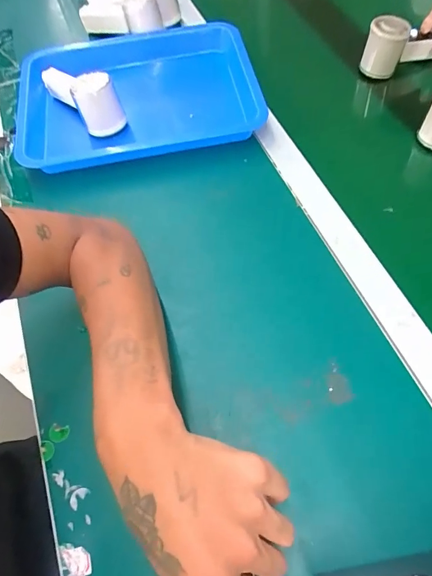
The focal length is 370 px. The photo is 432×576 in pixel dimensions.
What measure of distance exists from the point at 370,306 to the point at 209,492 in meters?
0.264

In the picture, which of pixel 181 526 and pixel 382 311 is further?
pixel 382 311

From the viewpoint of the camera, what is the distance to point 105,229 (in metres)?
0.376

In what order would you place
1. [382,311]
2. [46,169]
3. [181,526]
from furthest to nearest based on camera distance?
[46,169] → [382,311] → [181,526]

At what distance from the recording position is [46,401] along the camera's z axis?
0.359 meters

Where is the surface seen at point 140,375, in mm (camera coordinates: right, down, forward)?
(-52, 62, 253)

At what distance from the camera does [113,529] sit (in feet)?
0.949

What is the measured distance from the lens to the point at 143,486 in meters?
0.207

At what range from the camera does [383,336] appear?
36.3 centimetres

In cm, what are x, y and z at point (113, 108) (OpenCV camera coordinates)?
(-13.9, -23.8, 55.0)

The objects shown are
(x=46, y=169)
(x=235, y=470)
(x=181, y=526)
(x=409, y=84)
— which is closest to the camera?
(x=181, y=526)

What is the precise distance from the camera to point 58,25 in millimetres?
935

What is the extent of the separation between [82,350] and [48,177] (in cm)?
28.5

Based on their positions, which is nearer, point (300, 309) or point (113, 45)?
point (300, 309)

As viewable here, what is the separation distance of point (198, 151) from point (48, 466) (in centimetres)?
43.1

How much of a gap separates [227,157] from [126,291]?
0.302 metres

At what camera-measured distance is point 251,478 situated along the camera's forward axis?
0.703 feet

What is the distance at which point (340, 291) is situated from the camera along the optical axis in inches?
15.59

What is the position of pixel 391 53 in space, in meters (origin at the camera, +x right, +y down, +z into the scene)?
(0.262, -0.342, 0.592)

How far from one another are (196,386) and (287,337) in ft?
0.341

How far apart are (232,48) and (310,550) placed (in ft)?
2.251

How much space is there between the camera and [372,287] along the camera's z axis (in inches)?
15.58

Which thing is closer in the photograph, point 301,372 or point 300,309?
point 301,372
